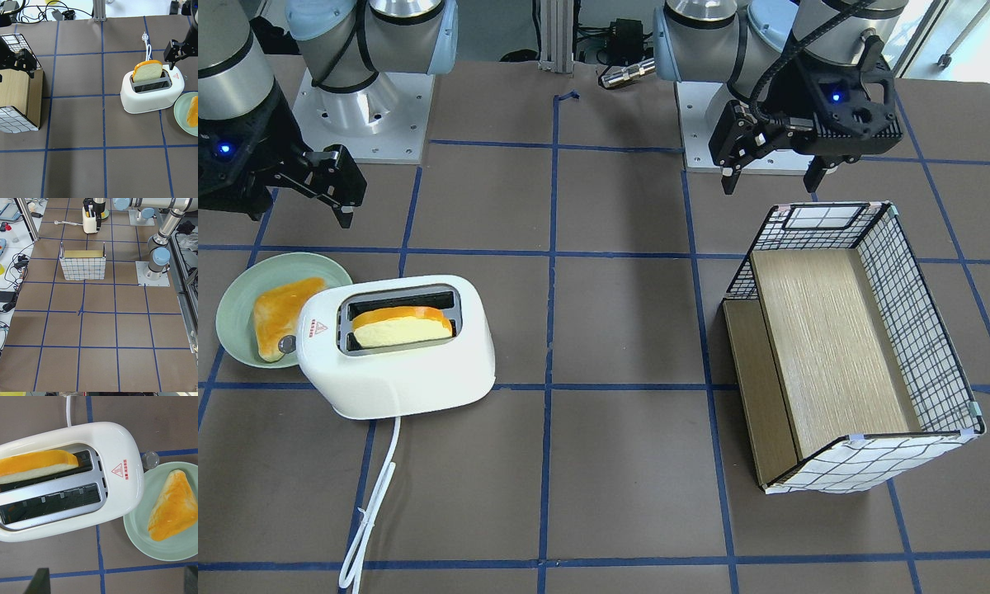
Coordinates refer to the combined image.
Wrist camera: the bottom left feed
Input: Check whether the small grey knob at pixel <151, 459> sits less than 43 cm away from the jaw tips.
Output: yes
